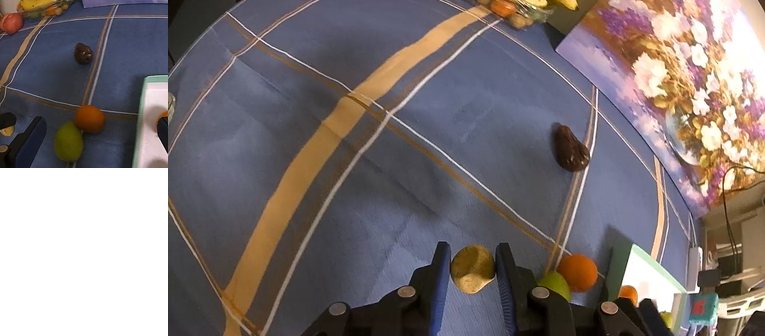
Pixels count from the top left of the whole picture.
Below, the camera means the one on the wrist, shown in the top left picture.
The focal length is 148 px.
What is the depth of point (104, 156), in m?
0.163
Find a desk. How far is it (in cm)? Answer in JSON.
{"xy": [149, 46], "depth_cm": 24.3}
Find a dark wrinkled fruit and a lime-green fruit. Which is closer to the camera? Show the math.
Dark wrinkled fruit: pixel (83, 53), depth: about 24.0 cm
Lime-green fruit: pixel (68, 142), depth: about 15.5 cm
Depths: 15.5 < 24.0
Answer: lime-green fruit
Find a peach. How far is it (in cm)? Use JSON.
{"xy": [11, 23], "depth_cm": 39.5}
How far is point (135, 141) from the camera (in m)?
0.166
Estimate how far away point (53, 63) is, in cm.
27.9
